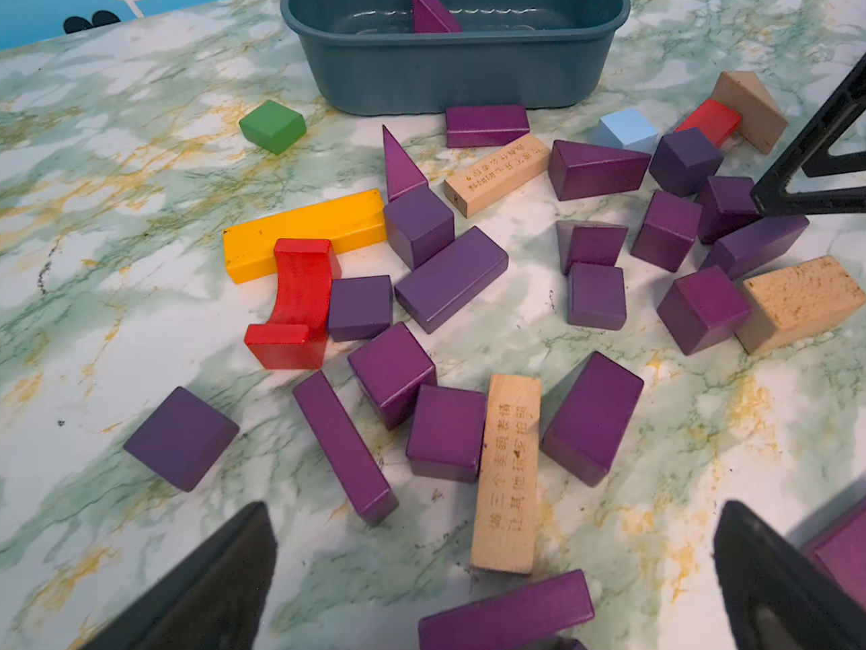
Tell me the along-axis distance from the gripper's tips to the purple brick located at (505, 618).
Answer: 2.5 centimeters
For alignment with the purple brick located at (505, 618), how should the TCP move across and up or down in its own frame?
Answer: right 0.7 centimeters, down 8.3 centimeters
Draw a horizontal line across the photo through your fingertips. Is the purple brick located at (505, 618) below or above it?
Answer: below
